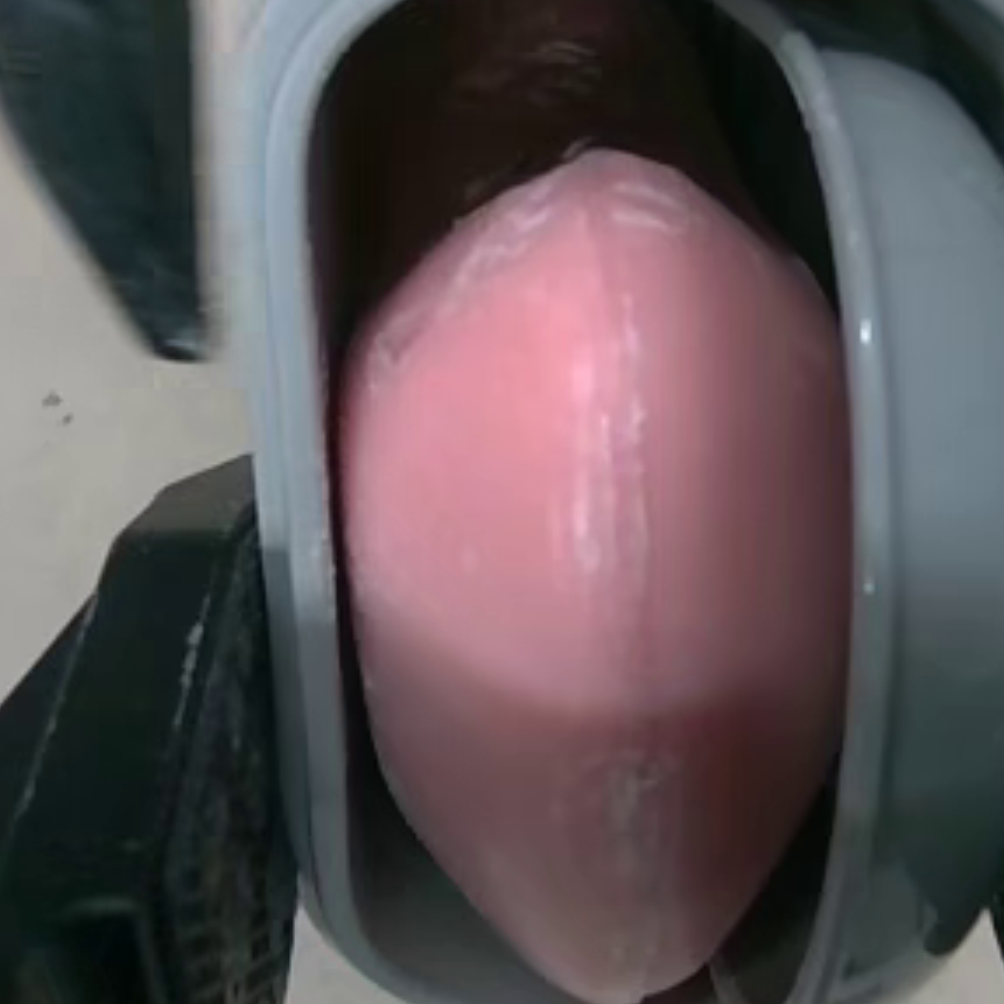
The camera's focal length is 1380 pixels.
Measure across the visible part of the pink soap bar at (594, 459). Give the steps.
True span ≈ 4.2 cm
Opposite edges: (594, 152), (594, 1002)
Apparent span = 1002 − 152 = 850 px
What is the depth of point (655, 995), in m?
0.073
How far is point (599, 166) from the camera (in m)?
0.067
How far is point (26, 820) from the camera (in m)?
0.061
